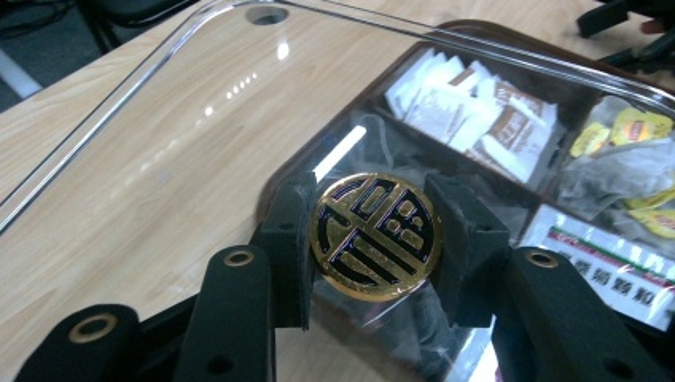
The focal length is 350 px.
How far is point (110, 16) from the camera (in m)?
0.72
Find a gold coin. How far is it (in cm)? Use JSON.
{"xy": [376, 236], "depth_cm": 9.2}
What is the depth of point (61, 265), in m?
0.23
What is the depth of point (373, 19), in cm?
37.9
